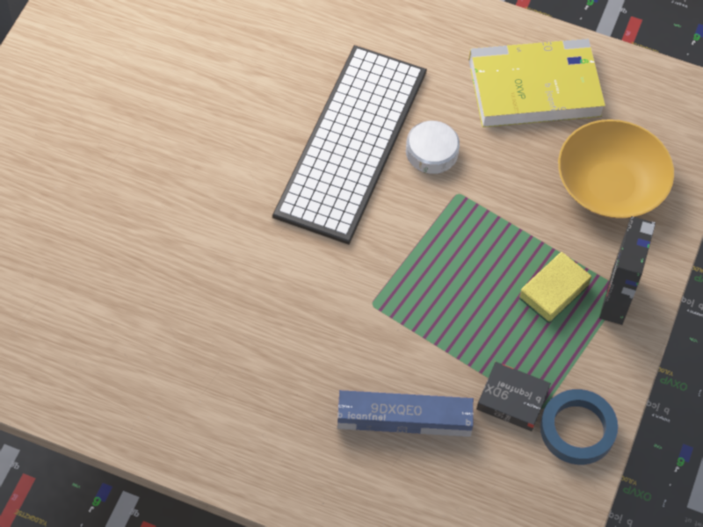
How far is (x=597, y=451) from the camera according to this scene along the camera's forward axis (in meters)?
2.394

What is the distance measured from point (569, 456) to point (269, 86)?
2.623 ft

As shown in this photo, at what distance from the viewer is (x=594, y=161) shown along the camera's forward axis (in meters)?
2.663

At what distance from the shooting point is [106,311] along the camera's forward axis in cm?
250.5

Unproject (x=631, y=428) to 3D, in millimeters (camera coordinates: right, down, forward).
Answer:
(414, 244, 2440)

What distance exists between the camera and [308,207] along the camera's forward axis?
2.587m

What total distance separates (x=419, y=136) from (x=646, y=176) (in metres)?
0.369

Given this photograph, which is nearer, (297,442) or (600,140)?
(297,442)

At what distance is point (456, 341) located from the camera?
2500 millimetres

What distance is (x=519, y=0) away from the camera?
12.567 ft

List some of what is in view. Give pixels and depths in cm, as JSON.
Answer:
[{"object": "can", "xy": [432, 147], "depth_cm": 263.0}, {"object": "keyboard", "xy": [350, 145], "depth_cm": 264.7}]

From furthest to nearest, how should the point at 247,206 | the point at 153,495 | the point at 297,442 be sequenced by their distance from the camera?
1. the point at 153,495
2. the point at 247,206
3. the point at 297,442

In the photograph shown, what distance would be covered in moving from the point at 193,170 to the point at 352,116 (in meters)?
0.273

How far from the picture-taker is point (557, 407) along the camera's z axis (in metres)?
2.425

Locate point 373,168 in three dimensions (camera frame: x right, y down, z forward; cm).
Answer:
(3.6, -15.2, 262.8)

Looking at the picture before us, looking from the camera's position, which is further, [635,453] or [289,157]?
[635,453]

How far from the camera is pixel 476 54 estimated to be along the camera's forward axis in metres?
2.726

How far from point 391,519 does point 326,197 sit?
0.537 m
